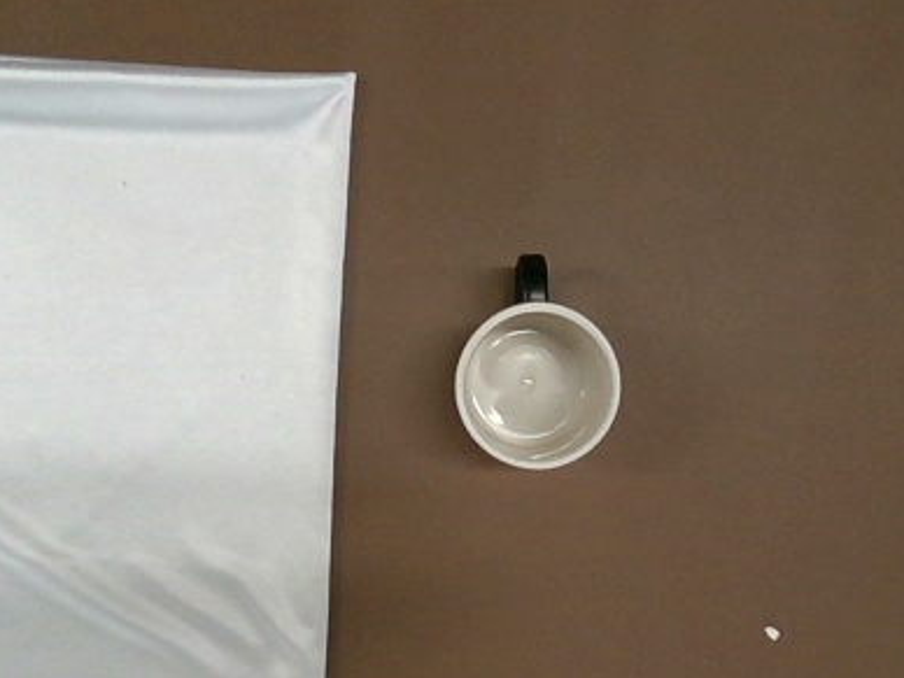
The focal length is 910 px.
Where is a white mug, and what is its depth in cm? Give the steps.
Location: (539, 383)
Endpoints: (494, 457), (582, 314)
Span in pixels = √((582 − 494)² + (457 − 314)²) = 168 px
Physical span ≈ 10.7 cm
Distance from the camera = focal length × physical span ÷ span in pixels = 910 × 10.7 ÷ 168 = 58.0 cm
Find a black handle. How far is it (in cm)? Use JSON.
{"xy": [532, 290], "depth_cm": 58.3}
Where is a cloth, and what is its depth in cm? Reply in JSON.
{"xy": [19, 297], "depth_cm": 58.3}
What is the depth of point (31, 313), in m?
0.58
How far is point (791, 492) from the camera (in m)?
0.60
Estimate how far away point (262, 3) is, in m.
0.58
